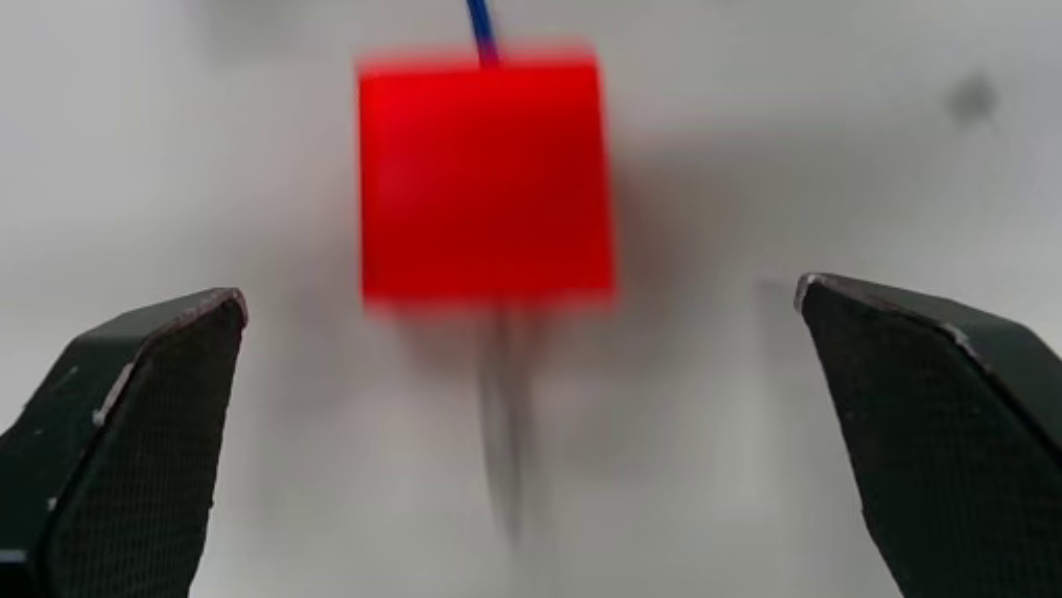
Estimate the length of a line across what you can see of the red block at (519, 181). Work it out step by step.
Actual span ≈ 2.8 cm
Edges: (360, 185), (606, 179)
Apparent span = √((606 − 360)² + (185 − 179)²) = 246 px
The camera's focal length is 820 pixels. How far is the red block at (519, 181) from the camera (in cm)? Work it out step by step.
Distance = focal length × actual span / apparent span = 820 × 2.8 / 246 = 9.3 cm
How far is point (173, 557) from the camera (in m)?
0.08
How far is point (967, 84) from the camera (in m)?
0.12
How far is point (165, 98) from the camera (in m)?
0.12
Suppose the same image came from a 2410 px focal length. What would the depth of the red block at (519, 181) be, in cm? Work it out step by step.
Distance = focal length × actual span / apparent span = 2410 × 2.8 / 246 = 27.4 cm
